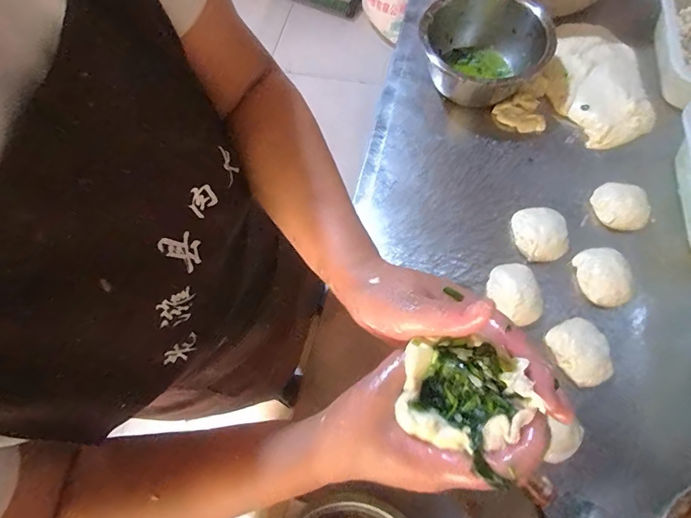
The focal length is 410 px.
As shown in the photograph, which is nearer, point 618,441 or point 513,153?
point 618,441

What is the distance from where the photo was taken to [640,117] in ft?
2.024

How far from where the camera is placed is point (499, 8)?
0.691m

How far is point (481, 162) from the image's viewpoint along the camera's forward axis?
0.652 metres

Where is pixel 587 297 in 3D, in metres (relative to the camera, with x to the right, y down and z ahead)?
(0.314, 0.050, 0.528)

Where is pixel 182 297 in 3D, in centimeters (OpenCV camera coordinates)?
(-10.9, 2.5, 27.0)

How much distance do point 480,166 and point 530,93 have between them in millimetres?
143

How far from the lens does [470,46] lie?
2.364 feet

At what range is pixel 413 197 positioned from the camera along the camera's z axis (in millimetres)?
616

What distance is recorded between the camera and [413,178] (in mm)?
630

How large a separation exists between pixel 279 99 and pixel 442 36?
0.518m

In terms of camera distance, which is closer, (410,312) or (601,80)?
(410,312)

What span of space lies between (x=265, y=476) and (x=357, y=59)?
227.0cm

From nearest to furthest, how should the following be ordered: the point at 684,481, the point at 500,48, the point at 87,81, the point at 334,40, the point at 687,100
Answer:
the point at 87,81
the point at 684,481
the point at 687,100
the point at 500,48
the point at 334,40

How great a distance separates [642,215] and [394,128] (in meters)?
0.374

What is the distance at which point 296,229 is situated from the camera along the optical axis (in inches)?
12.59

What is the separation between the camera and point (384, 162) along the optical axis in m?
0.633

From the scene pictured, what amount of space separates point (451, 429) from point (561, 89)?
0.647 metres

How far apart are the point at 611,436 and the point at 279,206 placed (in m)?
0.533

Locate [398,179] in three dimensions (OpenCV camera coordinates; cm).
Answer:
(8.1, -12.3, 62.5)

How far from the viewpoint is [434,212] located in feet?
1.990

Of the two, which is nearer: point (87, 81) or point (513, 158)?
point (87, 81)

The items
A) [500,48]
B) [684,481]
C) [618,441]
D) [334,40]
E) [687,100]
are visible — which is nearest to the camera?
[684,481]
